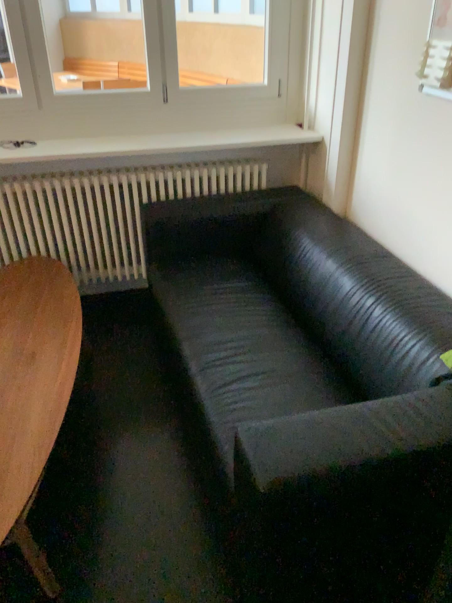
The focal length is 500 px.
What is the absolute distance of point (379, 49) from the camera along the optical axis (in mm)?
1913

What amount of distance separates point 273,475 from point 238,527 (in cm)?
40

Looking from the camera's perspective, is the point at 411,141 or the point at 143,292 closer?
the point at 411,141

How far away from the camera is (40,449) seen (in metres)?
1.45

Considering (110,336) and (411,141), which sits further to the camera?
(110,336)

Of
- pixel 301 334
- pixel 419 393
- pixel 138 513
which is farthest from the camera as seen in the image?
pixel 301 334

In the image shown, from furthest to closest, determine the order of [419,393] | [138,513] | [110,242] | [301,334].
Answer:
[110,242]
[301,334]
[138,513]
[419,393]

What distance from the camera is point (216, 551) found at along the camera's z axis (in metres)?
1.56

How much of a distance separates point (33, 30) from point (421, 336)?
214cm

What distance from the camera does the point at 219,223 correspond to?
8.12 ft

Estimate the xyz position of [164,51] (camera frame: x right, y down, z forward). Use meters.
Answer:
(-0.30, -1.22, 2.51)

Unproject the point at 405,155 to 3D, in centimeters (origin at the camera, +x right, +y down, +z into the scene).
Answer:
(66, -51, 183)

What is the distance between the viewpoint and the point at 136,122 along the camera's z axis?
2598 mm

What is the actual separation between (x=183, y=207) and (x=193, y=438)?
1.17 metres

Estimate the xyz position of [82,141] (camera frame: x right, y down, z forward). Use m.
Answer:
(-0.71, -0.77, 2.51)

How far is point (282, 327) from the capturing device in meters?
1.90

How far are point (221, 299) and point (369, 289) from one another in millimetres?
620

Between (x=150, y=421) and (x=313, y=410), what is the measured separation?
798 millimetres

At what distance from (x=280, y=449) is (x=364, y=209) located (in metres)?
1.39

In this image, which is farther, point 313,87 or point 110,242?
point 110,242

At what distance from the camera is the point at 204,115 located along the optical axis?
8.77 feet

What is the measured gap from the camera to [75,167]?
2549mm

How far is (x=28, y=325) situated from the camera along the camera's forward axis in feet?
6.40
